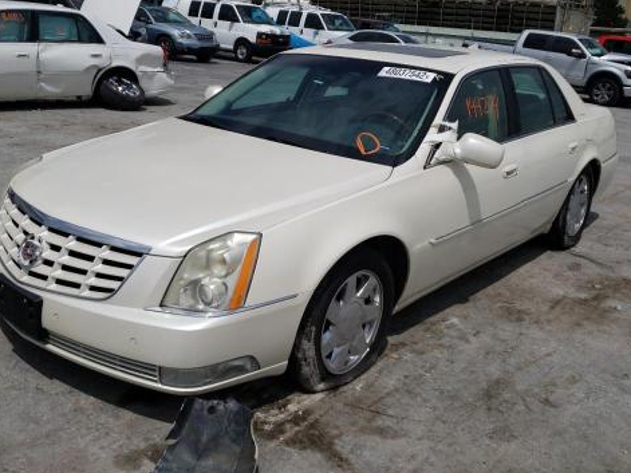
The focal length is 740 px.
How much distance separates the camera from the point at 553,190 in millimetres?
5121

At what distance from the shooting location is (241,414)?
293cm

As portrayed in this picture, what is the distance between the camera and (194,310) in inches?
110

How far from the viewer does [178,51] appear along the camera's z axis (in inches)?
781

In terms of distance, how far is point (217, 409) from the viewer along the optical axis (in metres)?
2.93

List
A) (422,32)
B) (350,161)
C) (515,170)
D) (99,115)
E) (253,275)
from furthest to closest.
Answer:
1. (422,32)
2. (99,115)
3. (515,170)
4. (350,161)
5. (253,275)

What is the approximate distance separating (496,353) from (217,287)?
1869mm

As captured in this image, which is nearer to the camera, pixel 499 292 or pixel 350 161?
pixel 350 161

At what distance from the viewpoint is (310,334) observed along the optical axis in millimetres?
3148

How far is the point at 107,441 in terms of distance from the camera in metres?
2.90

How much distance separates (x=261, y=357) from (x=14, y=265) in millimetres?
1132

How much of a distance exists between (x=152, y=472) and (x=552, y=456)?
5.36 feet

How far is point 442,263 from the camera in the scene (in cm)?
399

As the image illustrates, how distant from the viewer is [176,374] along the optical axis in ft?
9.19

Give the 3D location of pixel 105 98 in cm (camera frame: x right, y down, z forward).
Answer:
(-303, -199, 1045)

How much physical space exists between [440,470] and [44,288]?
173 cm

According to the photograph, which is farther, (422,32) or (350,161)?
(422,32)

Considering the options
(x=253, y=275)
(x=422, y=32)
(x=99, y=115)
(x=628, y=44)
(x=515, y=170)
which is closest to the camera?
(x=253, y=275)

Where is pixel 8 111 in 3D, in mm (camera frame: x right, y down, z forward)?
(-4087, -1659, 9607)

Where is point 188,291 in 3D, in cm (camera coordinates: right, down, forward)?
(-48, 21, 280)

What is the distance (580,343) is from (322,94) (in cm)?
203

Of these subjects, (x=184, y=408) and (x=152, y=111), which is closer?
(x=184, y=408)

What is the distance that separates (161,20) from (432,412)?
18979 millimetres
